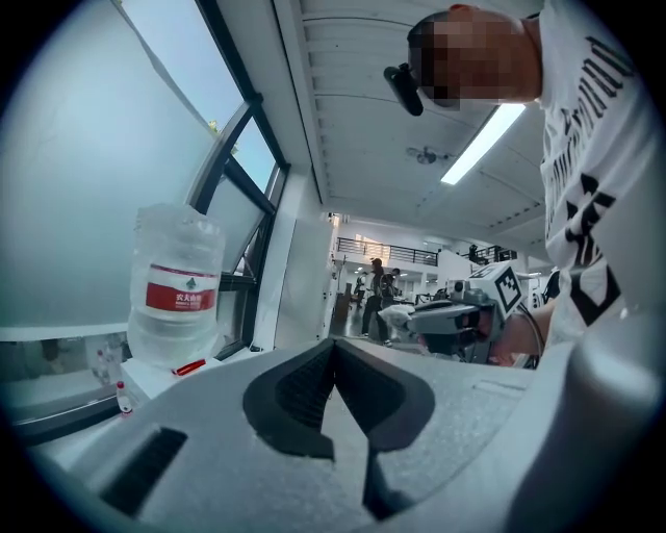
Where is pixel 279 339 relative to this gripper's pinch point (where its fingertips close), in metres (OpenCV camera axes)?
(-0.576, 0.756, 1.419)

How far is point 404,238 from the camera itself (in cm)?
462.2

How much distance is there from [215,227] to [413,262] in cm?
503.5

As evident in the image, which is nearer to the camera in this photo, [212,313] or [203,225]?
[203,225]

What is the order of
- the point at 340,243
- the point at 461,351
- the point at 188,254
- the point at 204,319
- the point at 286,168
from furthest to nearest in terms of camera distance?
the point at 340,243 → the point at 286,168 → the point at 204,319 → the point at 188,254 → the point at 461,351

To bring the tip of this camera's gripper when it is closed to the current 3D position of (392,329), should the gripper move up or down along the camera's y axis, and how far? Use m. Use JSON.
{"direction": "down", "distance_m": 0.037}

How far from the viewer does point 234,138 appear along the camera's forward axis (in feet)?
2.675

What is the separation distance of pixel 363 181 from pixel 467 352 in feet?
8.883

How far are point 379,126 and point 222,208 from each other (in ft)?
5.815

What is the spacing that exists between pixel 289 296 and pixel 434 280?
4677 millimetres

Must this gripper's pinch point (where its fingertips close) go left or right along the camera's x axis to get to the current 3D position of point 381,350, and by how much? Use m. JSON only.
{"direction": "right", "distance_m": 0.021}

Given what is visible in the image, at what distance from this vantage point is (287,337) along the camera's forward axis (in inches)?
60.32

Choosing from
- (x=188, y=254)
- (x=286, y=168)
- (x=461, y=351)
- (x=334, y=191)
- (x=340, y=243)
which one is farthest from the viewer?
(x=340, y=243)

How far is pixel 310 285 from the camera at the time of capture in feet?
5.260

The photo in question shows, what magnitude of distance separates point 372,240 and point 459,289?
4519 millimetres

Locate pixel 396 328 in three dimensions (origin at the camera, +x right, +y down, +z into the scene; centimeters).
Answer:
(8.7, 8.7, 19.5)

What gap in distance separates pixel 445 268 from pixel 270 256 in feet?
16.984

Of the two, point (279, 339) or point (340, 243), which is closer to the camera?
point (279, 339)

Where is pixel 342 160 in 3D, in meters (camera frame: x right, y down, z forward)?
(0.144, -1.482, 2.015)

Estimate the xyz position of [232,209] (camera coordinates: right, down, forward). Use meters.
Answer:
(-0.846, -0.458, 1.158)

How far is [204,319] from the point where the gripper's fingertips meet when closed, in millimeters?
454

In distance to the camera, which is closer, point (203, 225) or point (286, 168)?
point (203, 225)

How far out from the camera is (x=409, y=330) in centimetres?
18.9

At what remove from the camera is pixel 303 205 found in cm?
187.4

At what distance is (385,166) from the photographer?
76.89 inches

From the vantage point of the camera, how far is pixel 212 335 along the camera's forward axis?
39.1cm

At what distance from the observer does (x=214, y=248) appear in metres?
0.384
